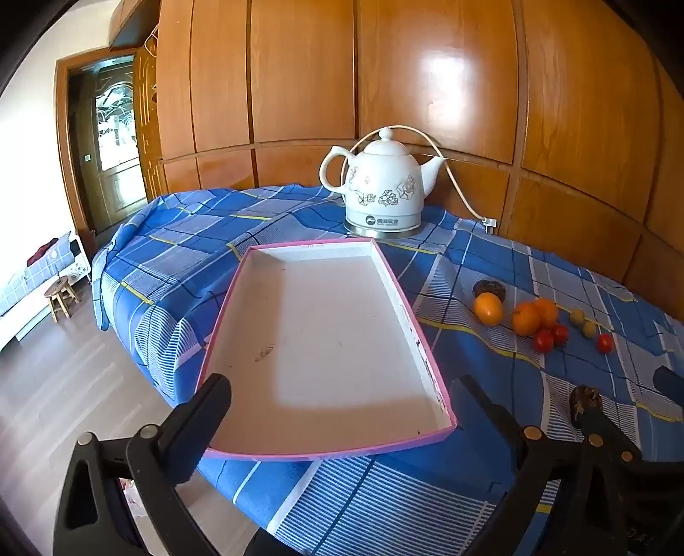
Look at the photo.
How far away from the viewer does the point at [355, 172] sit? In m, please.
0.422 m

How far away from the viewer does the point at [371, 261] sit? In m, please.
0.379 m

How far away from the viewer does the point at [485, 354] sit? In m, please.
0.233 m

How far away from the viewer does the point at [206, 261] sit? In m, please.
0.363 m

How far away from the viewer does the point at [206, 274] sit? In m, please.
0.350 m

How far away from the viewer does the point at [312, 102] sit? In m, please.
0.559 m

